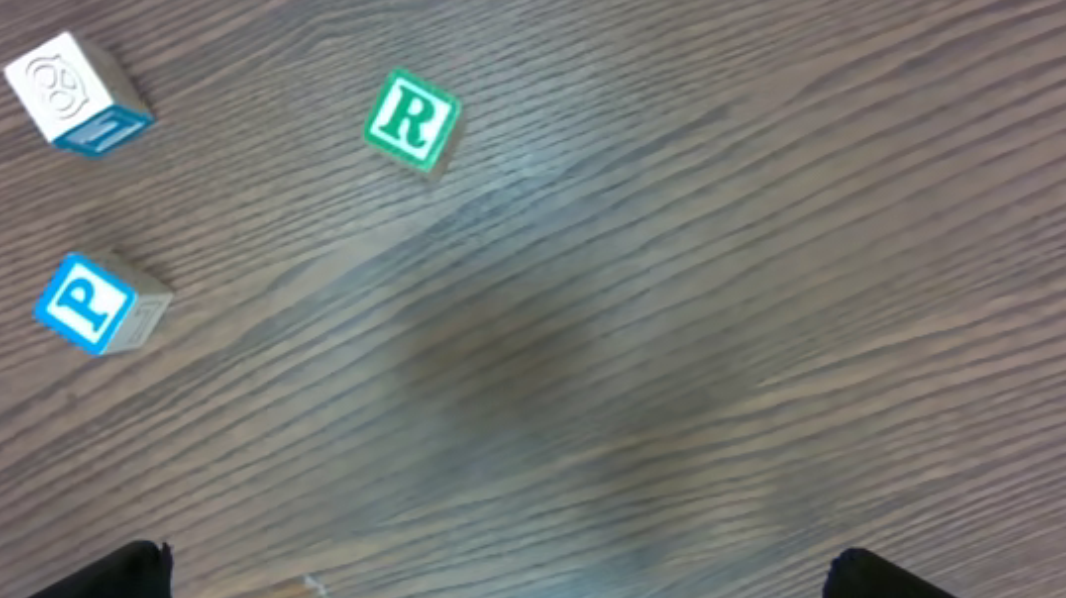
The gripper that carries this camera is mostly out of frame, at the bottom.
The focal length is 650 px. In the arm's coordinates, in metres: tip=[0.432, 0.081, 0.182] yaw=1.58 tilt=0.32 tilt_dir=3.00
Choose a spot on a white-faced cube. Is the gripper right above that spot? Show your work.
White-faced cube: pixel (72, 86)
Where the gripper would land: (497, 374)
Gap right in the picture: about -0.156 m
Gap up in the picture: about 0.111 m
Picture right, in the arm's axes = (cos(yaw), sin(yaw)) = (cos(1.58), sin(1.58)) = (-0.009, 1.000)
Picture up, in the arm's axes = (-sin(yaw), cos(yaw)) = (-1.000, -0.009)
Move = gap right * picture right + gap up * picture up = -0.156 * (-0.009, 1.000) + 0.111 * (-1.000, -0.009) = (-0.110, -0.157) m
Target = tip + move = (0.432, 0.081) + (-0.110, -0.157) = (0.322, -0.076) m
Distance to move = sqrt((-0.110)^2 + (-0.157)^2) = 0.192 m
Lined up (within 0.02 m)? 0.192 >= 0.02, so no
